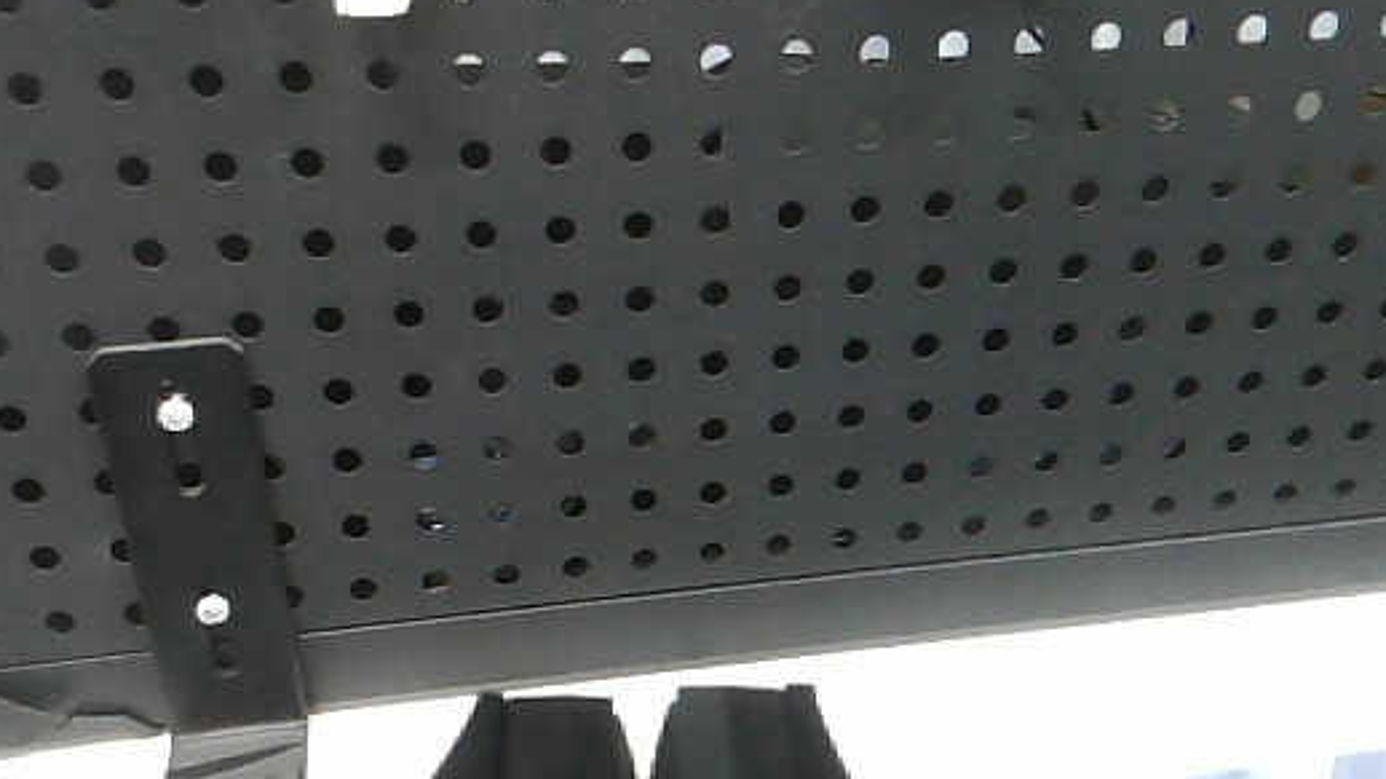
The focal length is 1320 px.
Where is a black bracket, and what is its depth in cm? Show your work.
Position in the image: (175, 413)
Edges: (163, 673), (295, 653)
Apparent size = sqrt((295 - 163)**2 + (673 - 653)**2) = 134 px
Physical size ~ 2.9 cm
Distance = focal length * physical size / apparent size = 1320 * 2.9 / 134 = 28.6 cm
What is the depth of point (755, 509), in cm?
30.4
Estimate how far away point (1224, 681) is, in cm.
32.3
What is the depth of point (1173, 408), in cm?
31.1
